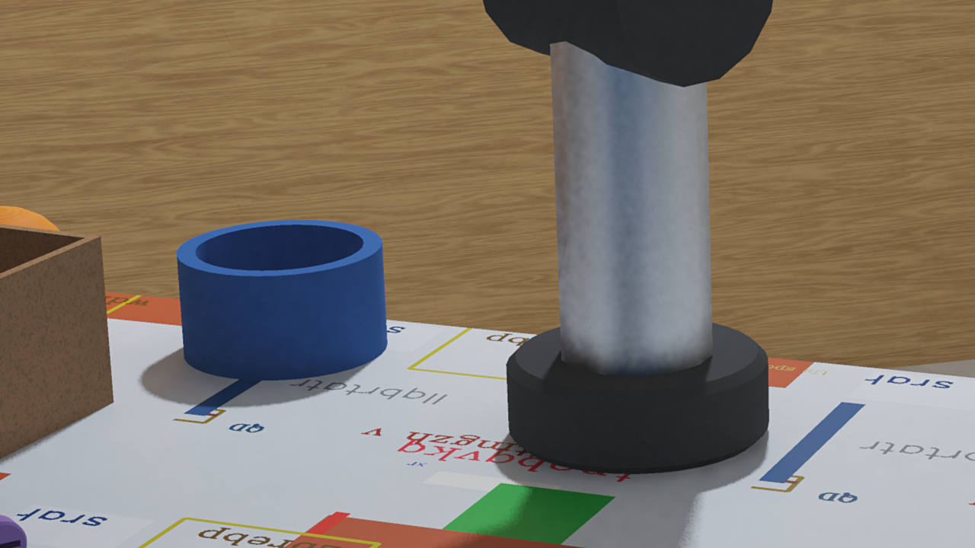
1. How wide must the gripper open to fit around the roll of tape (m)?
I'd estimate 0.09 meters.
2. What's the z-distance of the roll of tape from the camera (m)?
That's 1.37 meters.
